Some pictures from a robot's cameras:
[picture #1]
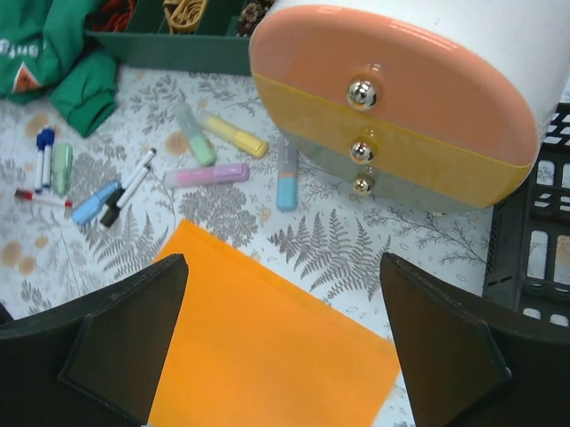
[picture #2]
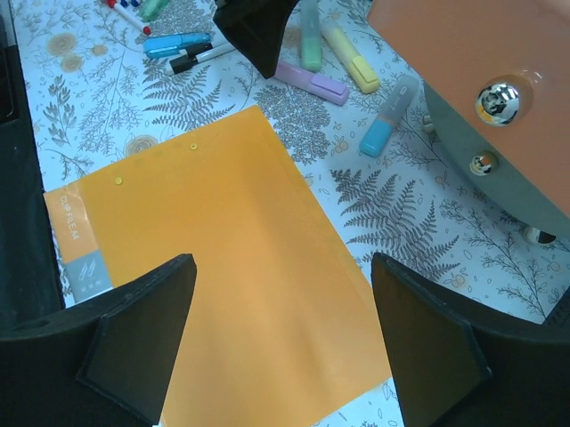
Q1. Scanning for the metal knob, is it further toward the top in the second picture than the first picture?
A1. no

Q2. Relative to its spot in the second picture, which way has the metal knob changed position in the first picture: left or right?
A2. left

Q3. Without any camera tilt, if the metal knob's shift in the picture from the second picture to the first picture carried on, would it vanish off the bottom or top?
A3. top

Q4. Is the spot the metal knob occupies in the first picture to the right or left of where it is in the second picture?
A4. left

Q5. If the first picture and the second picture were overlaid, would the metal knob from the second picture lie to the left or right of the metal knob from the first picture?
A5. right

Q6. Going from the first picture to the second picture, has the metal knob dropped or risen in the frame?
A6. dropped

